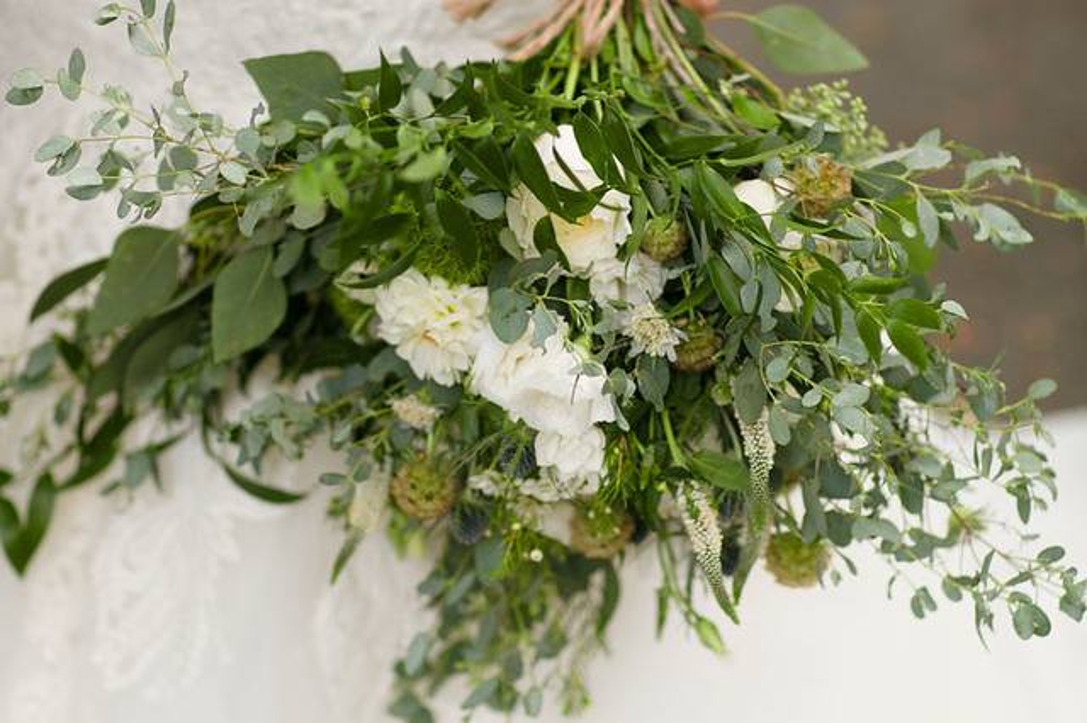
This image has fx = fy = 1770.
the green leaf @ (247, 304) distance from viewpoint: 38 inches.
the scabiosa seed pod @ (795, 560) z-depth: 38 inches.
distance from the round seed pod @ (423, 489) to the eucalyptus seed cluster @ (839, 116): 12 inches.
